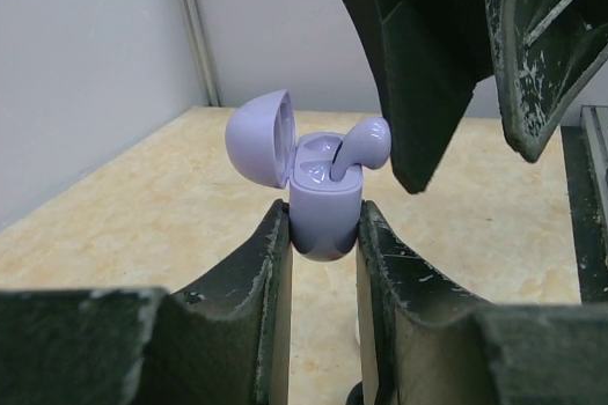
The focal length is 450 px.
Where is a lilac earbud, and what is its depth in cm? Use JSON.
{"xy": [363, 145], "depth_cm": 12.5}
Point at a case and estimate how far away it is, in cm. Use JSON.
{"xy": [321, 200], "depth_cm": 11.7}
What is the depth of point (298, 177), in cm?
12.1
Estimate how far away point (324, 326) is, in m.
0.405
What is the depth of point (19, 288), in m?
0.500
